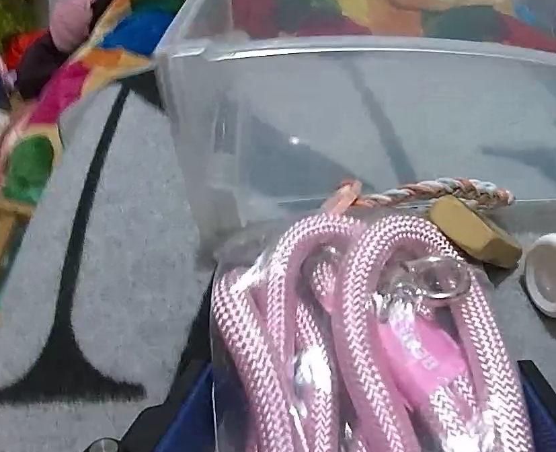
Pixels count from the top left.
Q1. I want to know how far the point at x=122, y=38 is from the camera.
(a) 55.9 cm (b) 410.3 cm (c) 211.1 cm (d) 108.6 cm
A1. a

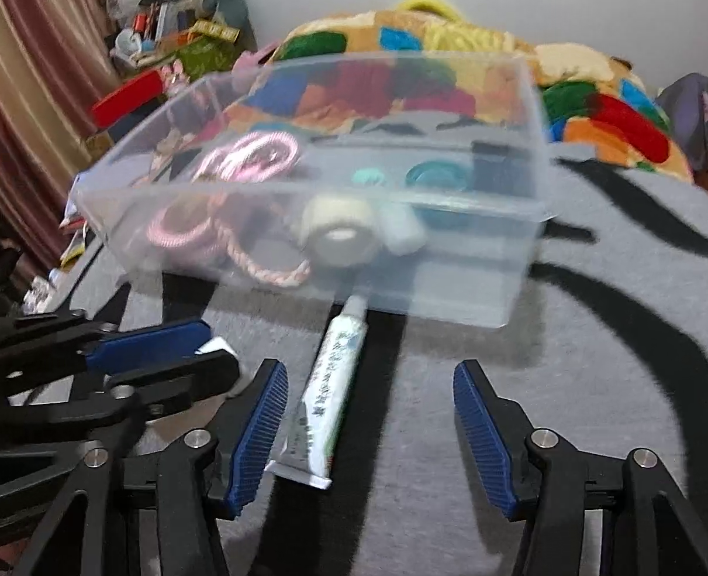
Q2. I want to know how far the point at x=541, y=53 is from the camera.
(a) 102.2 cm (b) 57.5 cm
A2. b

